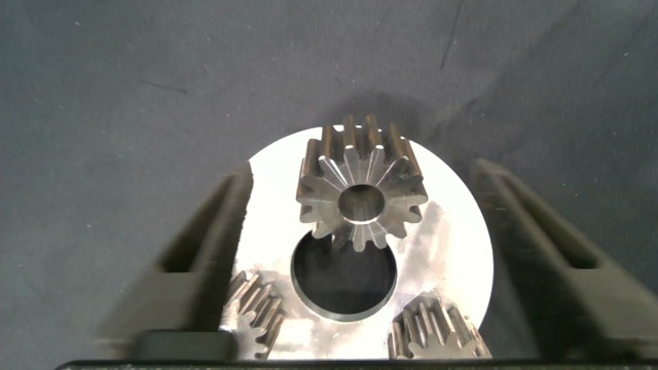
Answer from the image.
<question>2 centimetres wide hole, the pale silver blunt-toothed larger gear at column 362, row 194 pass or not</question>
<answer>No.</answer>
